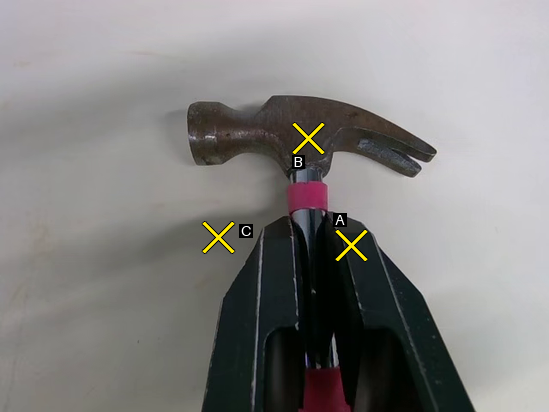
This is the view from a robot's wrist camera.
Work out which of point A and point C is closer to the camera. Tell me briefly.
Closer: point A
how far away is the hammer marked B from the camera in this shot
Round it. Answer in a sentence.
It's roughly 10 cm from the lens.
